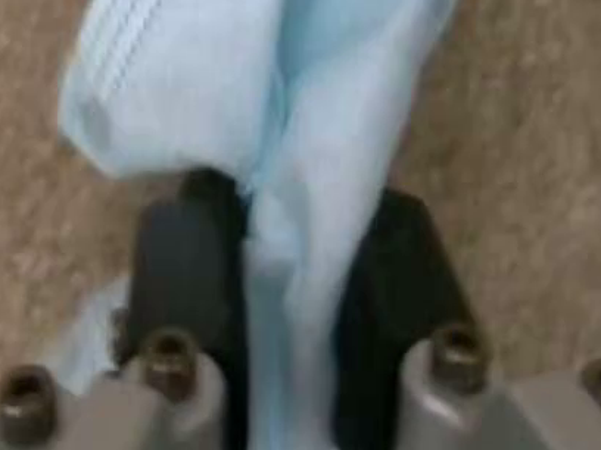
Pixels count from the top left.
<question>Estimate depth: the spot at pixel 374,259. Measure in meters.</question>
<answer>Approximately 0.102 m.</answer>
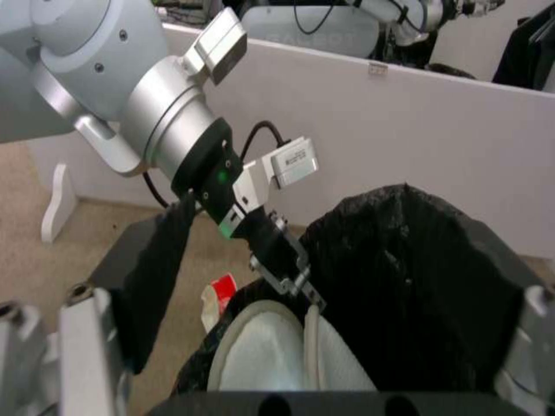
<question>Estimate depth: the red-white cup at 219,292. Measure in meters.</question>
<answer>Approximately 0.699 m.</answer>
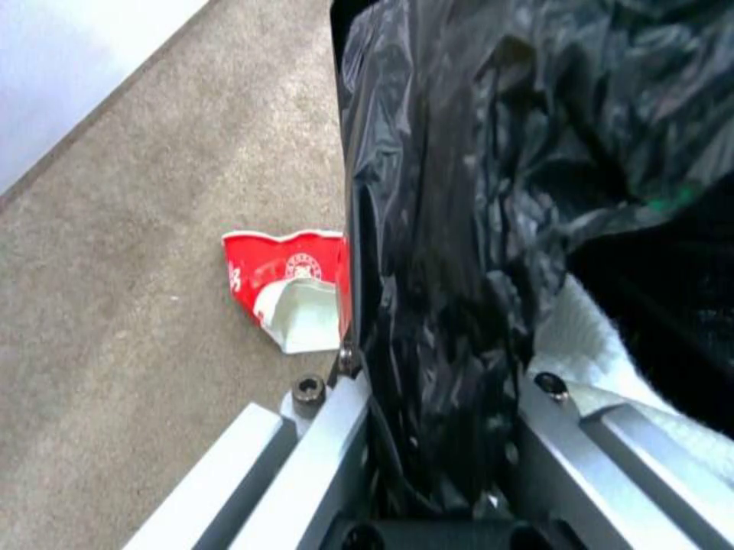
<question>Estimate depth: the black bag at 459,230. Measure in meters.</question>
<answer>Approximately 0.068 m.</answer>
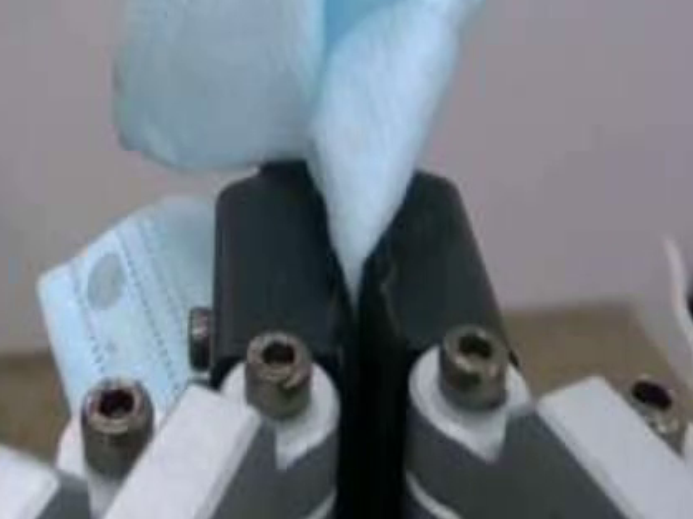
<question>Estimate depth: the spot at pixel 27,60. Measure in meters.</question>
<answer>Approximately 0.738 m.</answer>
